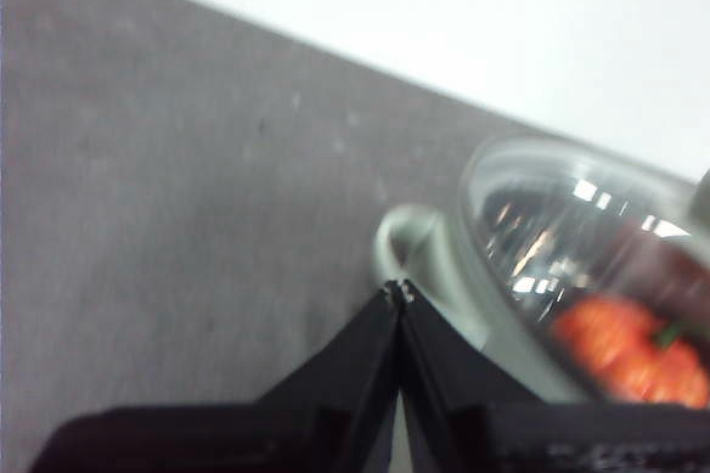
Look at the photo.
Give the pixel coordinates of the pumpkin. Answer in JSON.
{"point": [632, 354]}
